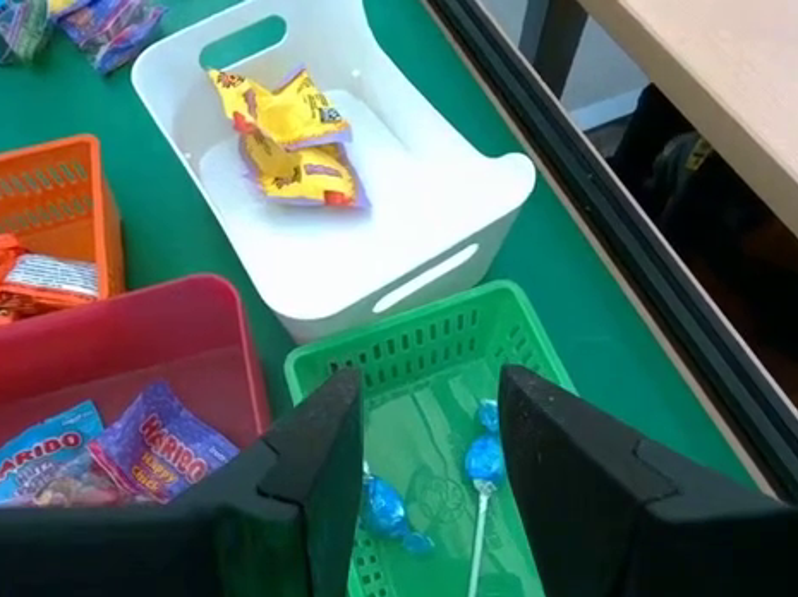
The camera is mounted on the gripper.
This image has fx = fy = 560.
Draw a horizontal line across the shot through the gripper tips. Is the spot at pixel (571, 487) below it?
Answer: yes
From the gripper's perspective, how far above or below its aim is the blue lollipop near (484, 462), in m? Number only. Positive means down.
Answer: +0.103
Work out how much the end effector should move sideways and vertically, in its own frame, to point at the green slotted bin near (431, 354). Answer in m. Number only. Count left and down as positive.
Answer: (-0.018, +0.065)
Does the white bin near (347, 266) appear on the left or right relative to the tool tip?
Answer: left
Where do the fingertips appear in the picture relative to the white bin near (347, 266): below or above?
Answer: below
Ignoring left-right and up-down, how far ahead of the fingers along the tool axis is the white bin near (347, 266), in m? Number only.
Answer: 0.218
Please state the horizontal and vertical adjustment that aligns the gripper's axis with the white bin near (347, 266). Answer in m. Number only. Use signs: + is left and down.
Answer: (+0.026, +0.037)
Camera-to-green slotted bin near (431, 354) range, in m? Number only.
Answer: 0.280
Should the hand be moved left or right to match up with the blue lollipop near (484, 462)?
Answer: right
